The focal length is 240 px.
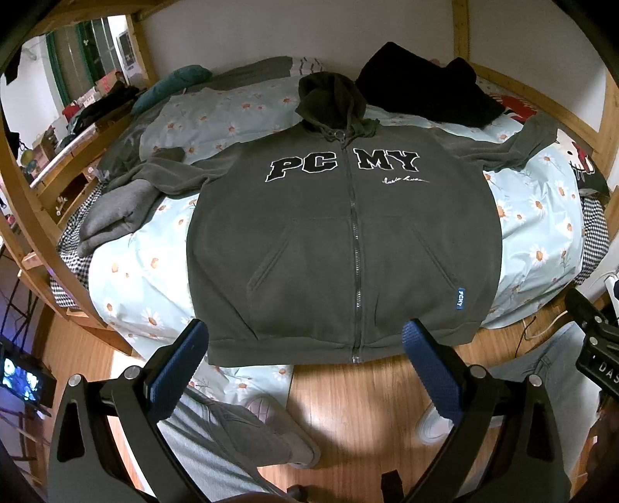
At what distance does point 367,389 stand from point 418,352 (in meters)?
0.767

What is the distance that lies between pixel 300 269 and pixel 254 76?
3.475ft

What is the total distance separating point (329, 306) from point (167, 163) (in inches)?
23.67

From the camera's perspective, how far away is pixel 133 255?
1.449 ft

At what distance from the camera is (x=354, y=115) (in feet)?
2.210

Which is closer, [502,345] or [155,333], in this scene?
[155,333]

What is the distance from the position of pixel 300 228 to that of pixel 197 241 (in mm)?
210

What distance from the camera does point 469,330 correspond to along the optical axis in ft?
1.346

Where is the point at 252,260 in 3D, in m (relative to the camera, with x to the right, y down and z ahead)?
(-0.102, 0.004, 0.430)

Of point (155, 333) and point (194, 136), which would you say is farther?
point (194, 136)

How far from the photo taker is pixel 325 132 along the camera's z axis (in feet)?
2.088

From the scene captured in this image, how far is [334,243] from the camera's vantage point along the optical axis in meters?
0.427

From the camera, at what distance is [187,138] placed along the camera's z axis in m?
0.689

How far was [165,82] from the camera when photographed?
0.754 meters

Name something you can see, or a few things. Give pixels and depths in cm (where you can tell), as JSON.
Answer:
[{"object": "black garment", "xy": [422, 91], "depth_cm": 63.1}, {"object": "small blue tag", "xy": [459, 299], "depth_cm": 39.0}, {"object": "wooden floor", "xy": [371, 406], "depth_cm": 68.0}, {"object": "bed", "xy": [542, 232]}, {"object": "dark olive zip hoodie", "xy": [341, 240], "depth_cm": 42.8}]

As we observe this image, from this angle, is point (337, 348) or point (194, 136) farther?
point (194, 136)

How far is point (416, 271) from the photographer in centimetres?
40.2

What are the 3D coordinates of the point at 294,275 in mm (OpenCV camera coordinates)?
(-23, 30, 415)
